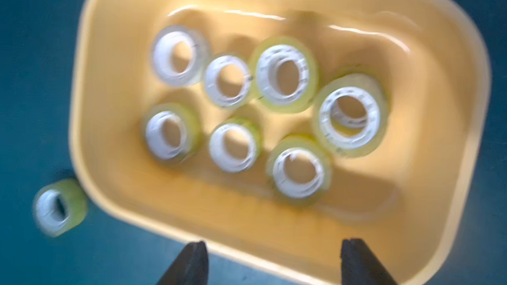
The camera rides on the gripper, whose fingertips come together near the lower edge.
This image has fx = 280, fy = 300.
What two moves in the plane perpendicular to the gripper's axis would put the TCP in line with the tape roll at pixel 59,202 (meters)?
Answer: 0.198m to the left / 0.108m down
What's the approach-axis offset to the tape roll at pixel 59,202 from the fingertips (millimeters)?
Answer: 138mm
